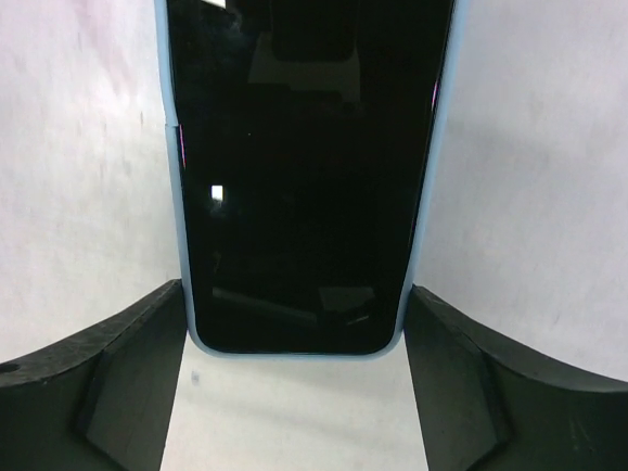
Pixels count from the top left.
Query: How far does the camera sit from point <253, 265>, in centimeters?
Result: roughly 13.2 centimeters
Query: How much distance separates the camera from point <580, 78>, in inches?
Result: roughly 4.8 inches
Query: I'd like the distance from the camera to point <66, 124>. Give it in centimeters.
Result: roughly 12.8 centimeters
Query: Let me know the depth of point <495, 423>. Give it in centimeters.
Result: roughly 7.6 centimeters
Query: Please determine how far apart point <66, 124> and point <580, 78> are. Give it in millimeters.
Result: roughly 152 millimeters
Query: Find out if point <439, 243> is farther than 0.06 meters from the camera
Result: yes
